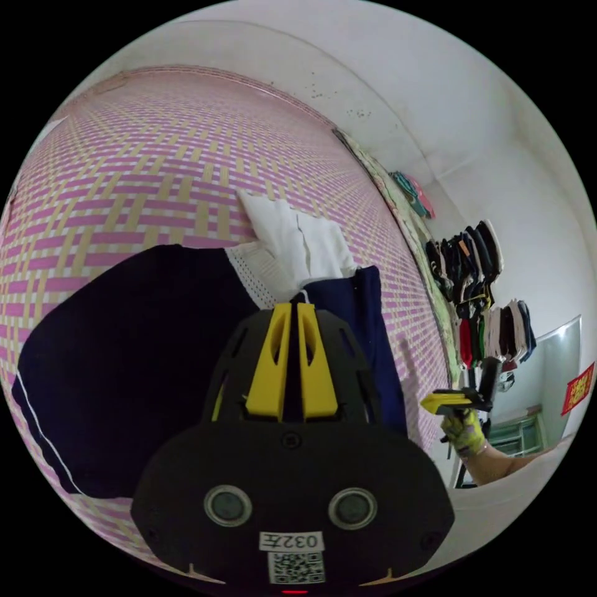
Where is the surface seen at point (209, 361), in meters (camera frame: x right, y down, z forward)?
(-0.077, 0.048, 0.133)

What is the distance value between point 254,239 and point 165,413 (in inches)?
8.22

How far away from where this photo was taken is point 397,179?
4.631 ft

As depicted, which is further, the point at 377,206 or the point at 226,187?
the point at 377,206

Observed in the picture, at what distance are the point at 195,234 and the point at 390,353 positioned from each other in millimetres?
353

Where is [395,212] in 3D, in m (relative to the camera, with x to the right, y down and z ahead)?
(0.528, -0.509, 0.816)

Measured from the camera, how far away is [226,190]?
21.3 cm

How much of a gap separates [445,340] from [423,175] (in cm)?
207.4

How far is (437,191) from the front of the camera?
1541 mm

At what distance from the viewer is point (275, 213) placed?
0.784ft

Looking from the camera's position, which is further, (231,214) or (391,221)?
(391,221)

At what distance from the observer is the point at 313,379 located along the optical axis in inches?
2.86

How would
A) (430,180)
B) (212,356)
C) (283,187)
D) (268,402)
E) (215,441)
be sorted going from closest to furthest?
(215,441)
(268,402)
(212,356)
(283,187)
(430,180)

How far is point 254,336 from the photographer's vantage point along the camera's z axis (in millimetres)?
92

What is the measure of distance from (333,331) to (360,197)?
0.670 metres

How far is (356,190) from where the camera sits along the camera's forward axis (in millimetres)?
580

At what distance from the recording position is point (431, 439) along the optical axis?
1.240 feet

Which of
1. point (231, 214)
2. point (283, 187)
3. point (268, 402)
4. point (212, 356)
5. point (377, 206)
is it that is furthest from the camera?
point (377, 206)

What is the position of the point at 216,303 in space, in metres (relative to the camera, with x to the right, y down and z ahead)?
(-0.077, -0.002, 0.152)

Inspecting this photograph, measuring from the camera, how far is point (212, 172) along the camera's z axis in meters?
0.208

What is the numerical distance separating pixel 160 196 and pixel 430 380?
768 millimetres

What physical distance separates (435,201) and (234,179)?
2.540 meters

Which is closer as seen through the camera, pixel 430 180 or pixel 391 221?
pixel 391 221
